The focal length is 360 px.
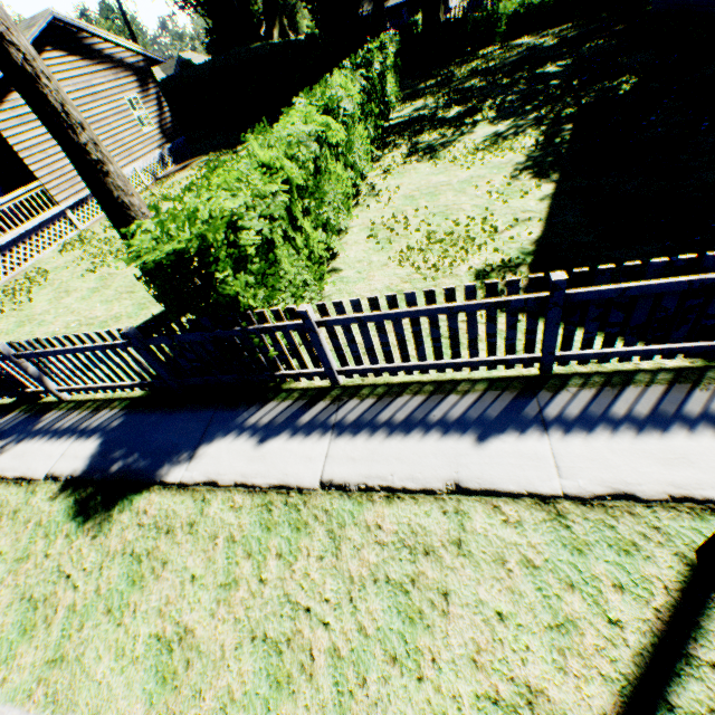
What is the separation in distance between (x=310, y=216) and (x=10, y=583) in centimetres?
605

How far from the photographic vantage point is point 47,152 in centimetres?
1420

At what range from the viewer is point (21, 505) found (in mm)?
4539

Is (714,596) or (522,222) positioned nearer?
(714,596)

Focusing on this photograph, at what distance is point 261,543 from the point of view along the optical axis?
133 inches

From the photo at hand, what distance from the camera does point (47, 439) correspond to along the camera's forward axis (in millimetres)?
5387

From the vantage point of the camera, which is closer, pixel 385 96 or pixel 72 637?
pixel 72 637

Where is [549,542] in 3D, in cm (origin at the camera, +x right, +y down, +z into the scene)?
(150, 145, 281)

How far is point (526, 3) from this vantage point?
71.1 feet

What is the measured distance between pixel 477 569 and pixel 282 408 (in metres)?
2.81

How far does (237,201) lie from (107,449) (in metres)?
3.76

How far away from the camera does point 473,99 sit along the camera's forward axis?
541 inches

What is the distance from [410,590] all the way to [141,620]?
2415mm

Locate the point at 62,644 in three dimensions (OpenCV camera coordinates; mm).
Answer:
(-2646, 2566, 3201)

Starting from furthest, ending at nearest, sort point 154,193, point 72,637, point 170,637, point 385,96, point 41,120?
point 154,193 > point 385,96 > point 41,120 > point 72,637 > point 170,637

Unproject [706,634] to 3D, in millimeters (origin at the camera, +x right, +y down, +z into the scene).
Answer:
(2192, 1736, 2244)

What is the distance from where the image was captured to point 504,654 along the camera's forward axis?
242 centimetres

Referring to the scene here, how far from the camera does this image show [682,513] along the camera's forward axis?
8.93 feet

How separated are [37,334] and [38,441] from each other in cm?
462

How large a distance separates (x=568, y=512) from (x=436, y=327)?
2.05 metres

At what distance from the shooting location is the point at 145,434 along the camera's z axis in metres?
4.91

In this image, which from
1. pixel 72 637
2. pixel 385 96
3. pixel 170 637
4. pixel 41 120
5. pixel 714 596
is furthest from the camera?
pixel 385 96

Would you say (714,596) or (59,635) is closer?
(714,596)
